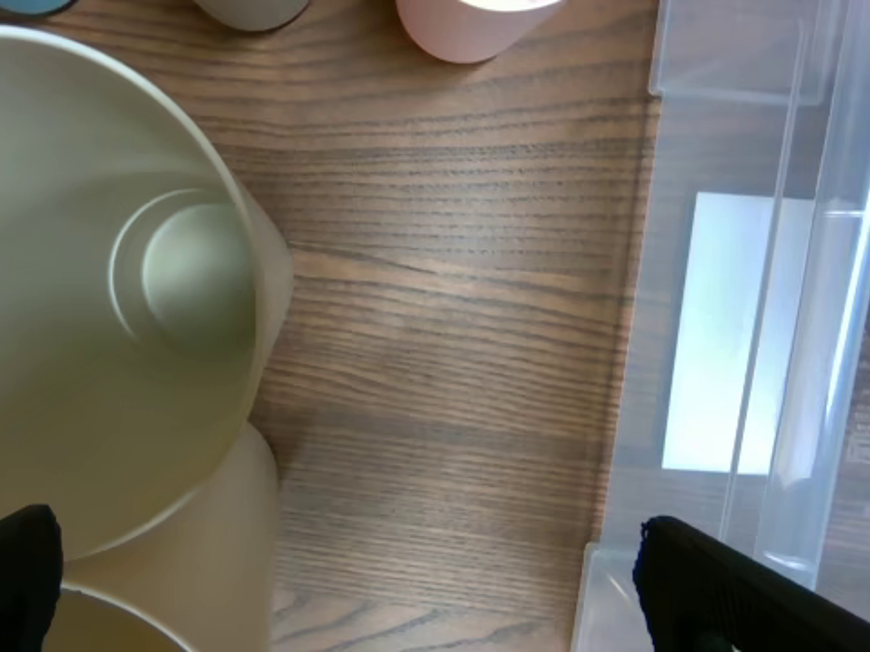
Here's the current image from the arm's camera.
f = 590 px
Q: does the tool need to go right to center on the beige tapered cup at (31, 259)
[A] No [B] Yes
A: A
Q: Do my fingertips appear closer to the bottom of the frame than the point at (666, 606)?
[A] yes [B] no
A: B
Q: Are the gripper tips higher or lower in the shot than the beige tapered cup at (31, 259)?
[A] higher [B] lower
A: B
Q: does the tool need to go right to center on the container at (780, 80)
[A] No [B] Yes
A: B
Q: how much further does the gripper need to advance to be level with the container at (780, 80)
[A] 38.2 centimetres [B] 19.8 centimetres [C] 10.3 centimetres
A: B
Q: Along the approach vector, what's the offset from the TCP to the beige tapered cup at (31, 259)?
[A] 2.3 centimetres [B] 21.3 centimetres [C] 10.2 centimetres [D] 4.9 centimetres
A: C
